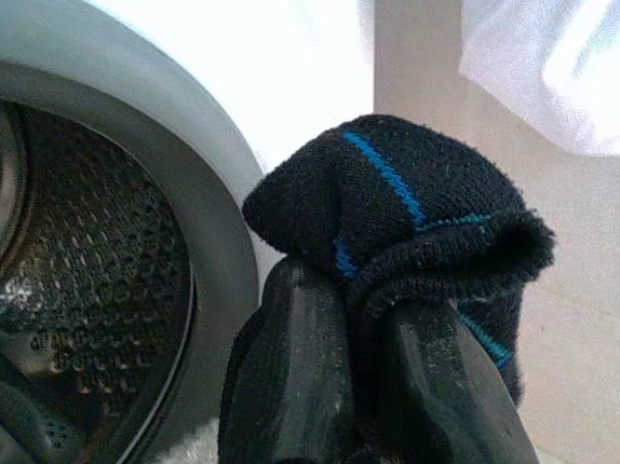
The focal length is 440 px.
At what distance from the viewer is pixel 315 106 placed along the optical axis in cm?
23.3

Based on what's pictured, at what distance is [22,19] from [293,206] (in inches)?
4.34

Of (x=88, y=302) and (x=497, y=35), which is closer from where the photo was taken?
(x=497, y=35)

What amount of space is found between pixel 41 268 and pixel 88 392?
0.190 m

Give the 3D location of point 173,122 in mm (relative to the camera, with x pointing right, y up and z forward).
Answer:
(-56, 45, 183)

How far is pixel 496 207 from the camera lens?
6.9 cm

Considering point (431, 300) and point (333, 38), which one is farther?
point (333, 38)

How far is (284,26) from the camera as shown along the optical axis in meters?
0.193

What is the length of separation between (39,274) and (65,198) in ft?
0.374

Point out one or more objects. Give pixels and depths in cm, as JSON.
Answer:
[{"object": "black sock", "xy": [408, 209], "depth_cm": 6.9}]

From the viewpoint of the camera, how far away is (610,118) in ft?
0.600

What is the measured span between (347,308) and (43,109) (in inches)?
6.04

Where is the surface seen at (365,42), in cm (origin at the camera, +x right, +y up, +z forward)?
(3.1, 10.5, 24.1)

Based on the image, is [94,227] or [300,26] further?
[94,227]

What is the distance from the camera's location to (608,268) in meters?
0.354

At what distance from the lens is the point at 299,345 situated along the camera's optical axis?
0.061m

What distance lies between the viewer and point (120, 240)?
1.691ft

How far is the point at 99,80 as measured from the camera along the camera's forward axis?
15.7 centimetres
